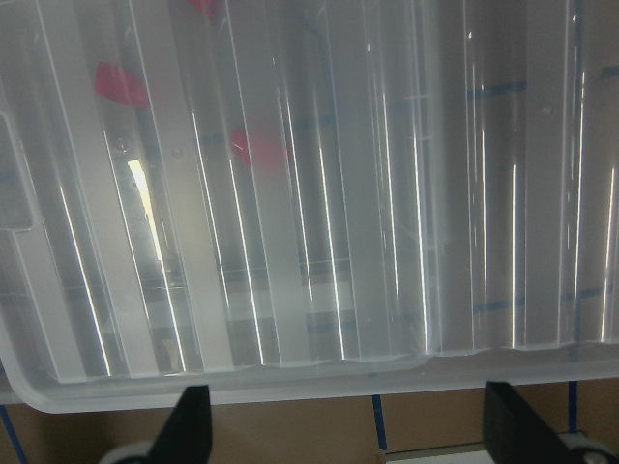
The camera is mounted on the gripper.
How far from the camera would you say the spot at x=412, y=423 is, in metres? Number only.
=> 0.567
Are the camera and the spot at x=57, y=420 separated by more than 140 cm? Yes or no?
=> No
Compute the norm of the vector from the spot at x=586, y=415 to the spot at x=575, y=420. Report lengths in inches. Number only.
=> 0.6
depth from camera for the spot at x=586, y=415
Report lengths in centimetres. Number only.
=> 55.8
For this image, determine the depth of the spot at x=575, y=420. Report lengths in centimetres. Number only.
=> 55.9
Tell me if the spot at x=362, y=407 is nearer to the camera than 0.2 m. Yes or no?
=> No
